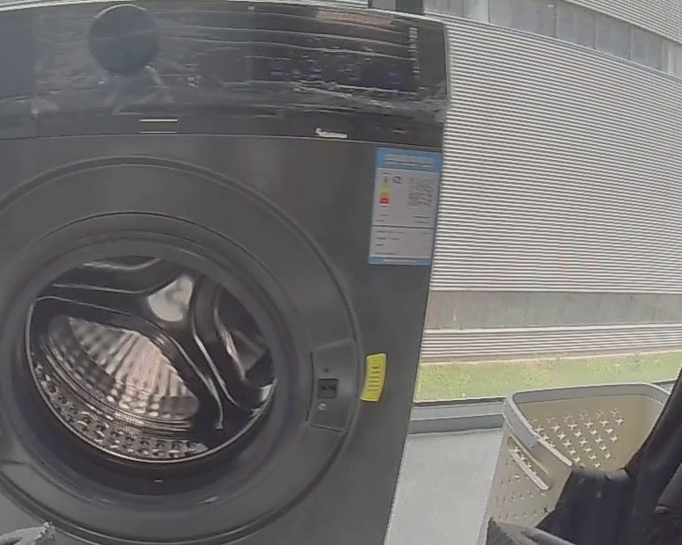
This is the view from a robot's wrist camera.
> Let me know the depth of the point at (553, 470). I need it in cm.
58.7
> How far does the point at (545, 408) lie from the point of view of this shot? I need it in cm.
77.8
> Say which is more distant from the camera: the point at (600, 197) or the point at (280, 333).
point at (600, 197)
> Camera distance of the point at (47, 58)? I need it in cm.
32.2
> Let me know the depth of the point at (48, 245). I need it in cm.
37.0
